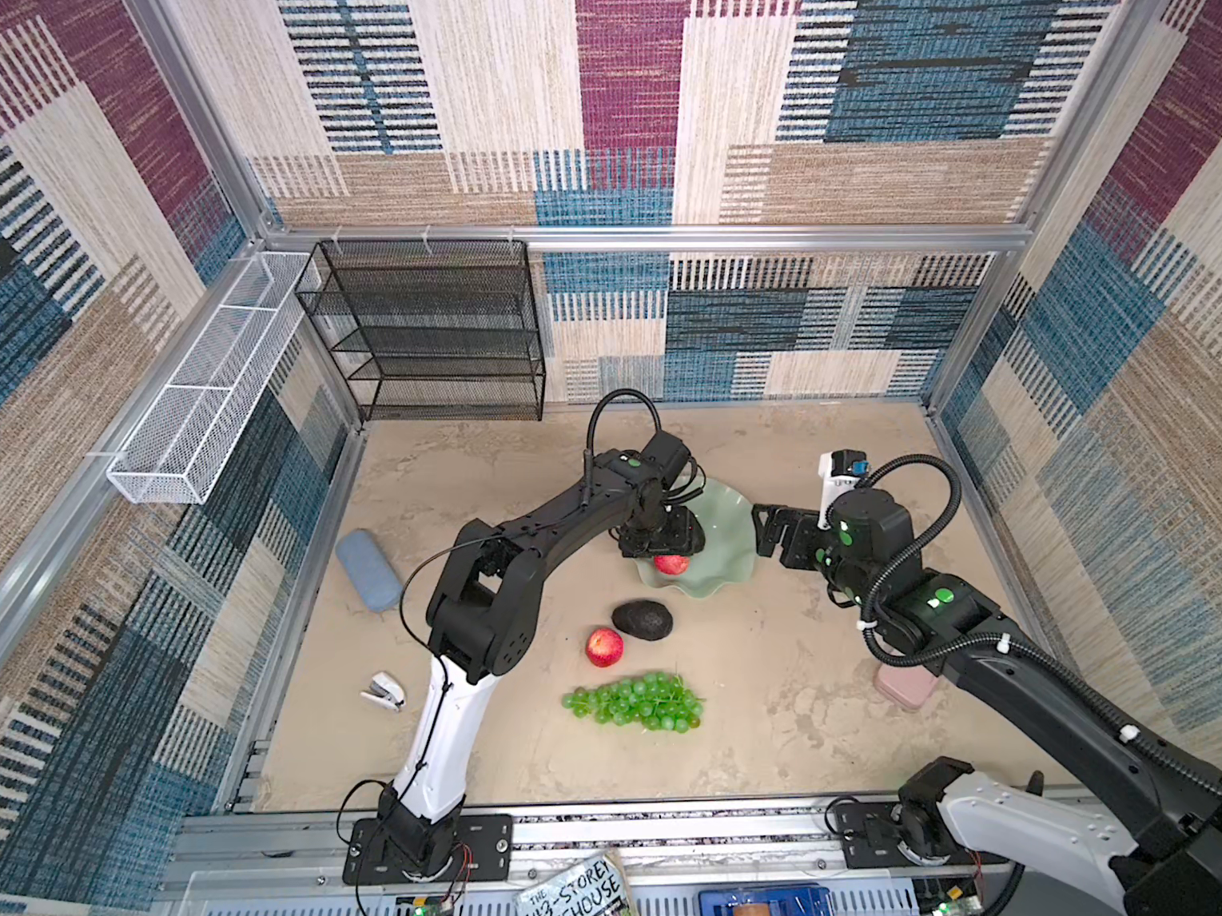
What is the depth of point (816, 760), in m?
0.818
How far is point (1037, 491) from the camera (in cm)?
98.5
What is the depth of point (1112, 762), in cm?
43.9
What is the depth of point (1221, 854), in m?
0.384
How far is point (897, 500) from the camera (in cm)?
108.7
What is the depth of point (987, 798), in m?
0.607
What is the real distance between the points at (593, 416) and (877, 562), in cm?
43.9
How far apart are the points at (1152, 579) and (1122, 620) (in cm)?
8.1
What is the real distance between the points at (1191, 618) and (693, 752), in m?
0.620
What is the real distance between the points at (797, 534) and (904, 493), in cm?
51.0
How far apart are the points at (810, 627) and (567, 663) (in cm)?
37.7
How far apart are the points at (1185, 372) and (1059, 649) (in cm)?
45.9
